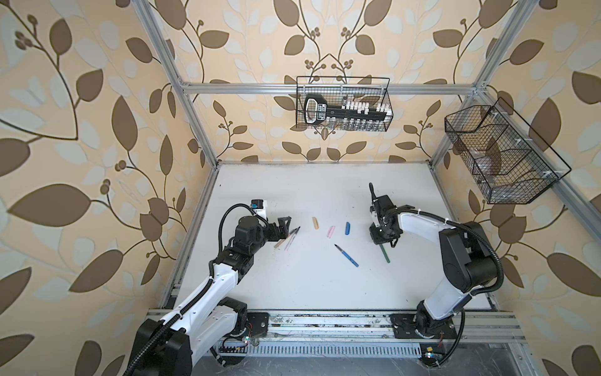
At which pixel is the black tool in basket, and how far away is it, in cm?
(317, 109), 84.5 cm
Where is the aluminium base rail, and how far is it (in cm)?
(305, 336), 73.8 cm
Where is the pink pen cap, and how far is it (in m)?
(331, 230), 0.966 m
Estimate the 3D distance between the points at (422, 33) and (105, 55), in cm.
97.1
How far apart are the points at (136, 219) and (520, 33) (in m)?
1.387
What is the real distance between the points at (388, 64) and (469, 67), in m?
0.308
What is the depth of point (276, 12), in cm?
75.5
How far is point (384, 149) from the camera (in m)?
1.200
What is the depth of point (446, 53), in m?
0.842
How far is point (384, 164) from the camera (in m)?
1.235
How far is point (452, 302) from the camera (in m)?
0.556
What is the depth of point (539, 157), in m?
0.657
